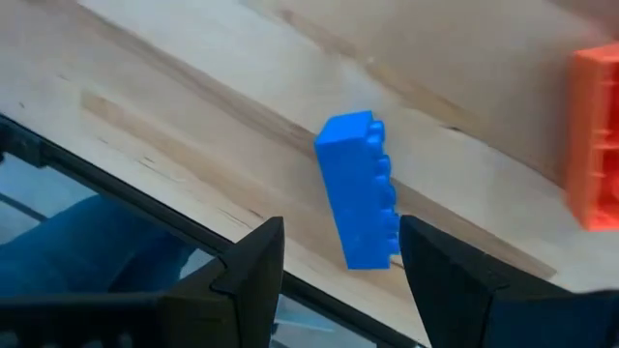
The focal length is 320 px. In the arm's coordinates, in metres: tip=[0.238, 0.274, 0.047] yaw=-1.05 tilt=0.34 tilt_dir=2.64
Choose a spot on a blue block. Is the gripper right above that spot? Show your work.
Blue block: at (353, 159)
Spot straight below the gripper: (356, 197)
Error right in the picture ≈ -0.003 m
Error up in the picture ≈ 0.017 m
Picture right, in the arm's axes = (cos(yaw), sin(yaw)) = (cos(-1.05), sin(-1.05)) = (0.498, -0.867)
Picture up, in the arm's axes = (-sin(yaw), cos(yaw)) = (0.867, 0.498)
Move = error right · picture right + error up · picture up = -0.003 · (0.498, -0.867) + 0.017 · (0.867, 0.498) = (0.013, 0.011) m
New position = tip + move = (0.238, 0.274) + (0.013, 0.011) = (0.251, 0.285) m
Distance to move = √(0.013² + 0.011²) = 0.017 m
Lined up (within 0.02 m)? 0.017 < 0.02, so yes
